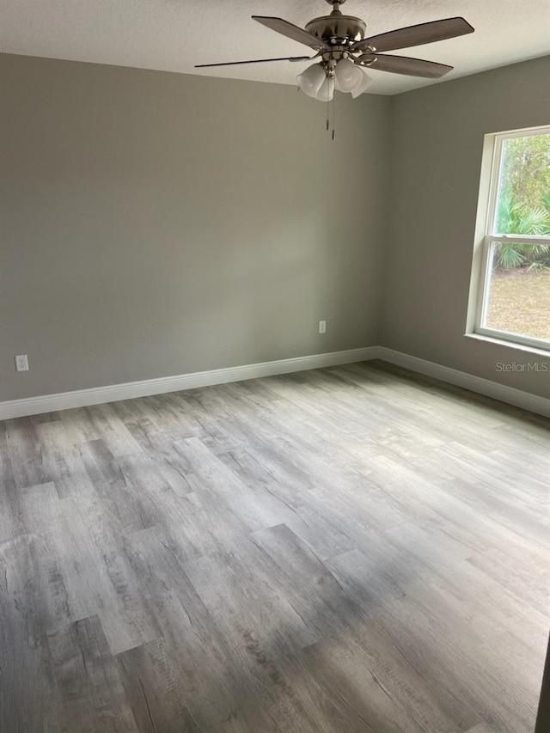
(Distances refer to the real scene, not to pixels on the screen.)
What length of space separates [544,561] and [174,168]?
3.50 metres

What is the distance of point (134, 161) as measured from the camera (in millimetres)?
3939

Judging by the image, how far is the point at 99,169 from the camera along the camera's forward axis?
3.84 m

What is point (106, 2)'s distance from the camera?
254cm

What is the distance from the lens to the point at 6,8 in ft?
8.58

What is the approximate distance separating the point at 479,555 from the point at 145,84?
145 inches

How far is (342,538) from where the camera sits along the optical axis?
2453 millimetres

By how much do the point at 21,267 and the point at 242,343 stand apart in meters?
1.83

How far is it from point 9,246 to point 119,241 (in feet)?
2.43

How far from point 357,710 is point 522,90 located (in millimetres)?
3882

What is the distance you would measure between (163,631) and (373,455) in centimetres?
174

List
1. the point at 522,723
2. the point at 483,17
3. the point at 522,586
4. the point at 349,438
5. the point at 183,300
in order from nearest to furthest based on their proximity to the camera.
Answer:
the point at 522,723, the point at 522,586, the point at 483,17, the point at 349,438, the point at 183,300

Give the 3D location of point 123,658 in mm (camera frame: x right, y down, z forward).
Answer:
(-506, 974, 1798)

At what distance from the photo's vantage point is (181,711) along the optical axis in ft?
5.25

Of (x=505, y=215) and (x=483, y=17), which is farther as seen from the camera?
(x=505, y=215)

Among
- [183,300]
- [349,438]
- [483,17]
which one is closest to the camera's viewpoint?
[483,17]

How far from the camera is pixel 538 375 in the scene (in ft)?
12.9

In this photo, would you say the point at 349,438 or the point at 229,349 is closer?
the point at 349,438

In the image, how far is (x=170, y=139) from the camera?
4020 millimetres

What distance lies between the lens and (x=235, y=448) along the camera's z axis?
11.2 feet

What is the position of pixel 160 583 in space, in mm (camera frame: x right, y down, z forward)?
(-460, 872, 2164)

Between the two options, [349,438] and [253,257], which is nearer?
[349,438]

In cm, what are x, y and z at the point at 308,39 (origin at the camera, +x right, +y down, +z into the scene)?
(14, -137, 226)
